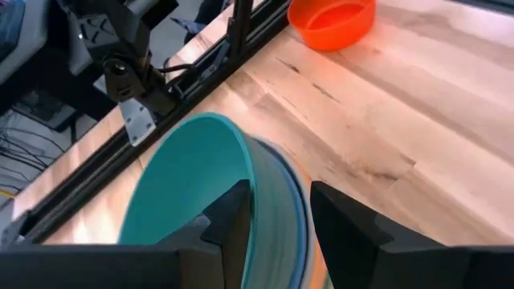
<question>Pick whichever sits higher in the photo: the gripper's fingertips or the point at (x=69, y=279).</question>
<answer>the gripper's fingertips</answer>
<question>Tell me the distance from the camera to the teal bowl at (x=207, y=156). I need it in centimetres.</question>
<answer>18.6</answer>
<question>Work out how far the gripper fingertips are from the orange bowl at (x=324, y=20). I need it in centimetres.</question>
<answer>35.7</answer>
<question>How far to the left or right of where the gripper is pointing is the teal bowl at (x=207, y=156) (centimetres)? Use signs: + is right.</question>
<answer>-4.7</answer>
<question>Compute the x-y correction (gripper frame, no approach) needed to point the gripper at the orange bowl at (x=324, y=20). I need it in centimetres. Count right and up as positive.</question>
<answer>(8.6, 10.2)</answer>
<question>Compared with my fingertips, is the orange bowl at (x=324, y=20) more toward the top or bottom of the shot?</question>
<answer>top</answer>
